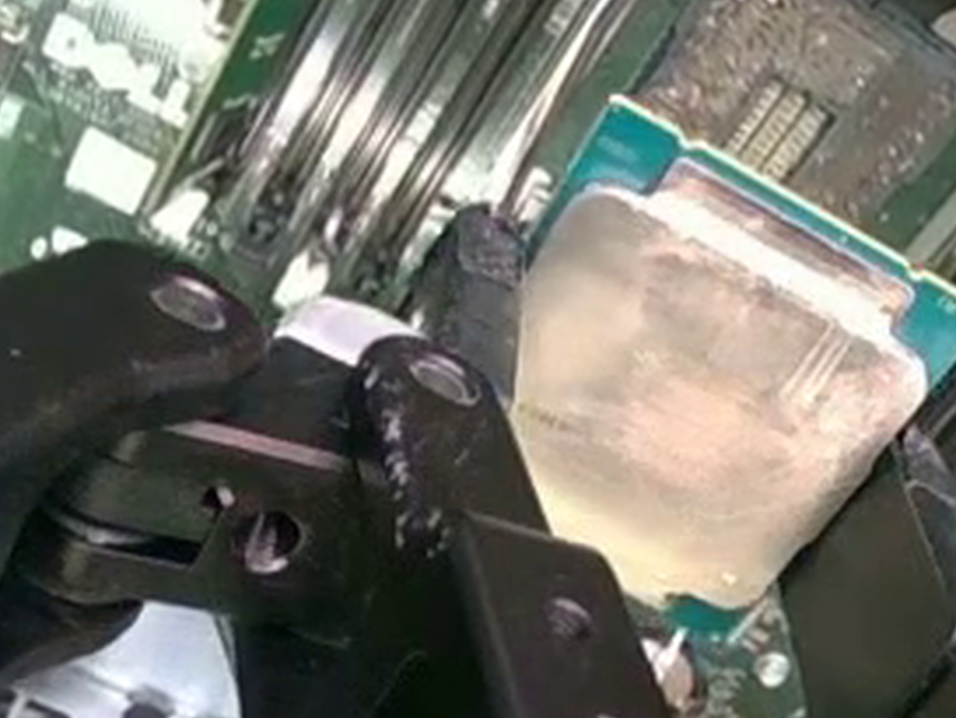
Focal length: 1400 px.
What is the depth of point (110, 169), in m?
0.24
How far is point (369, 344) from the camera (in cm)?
11.7
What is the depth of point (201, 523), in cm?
10.3
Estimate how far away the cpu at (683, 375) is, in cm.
14.8
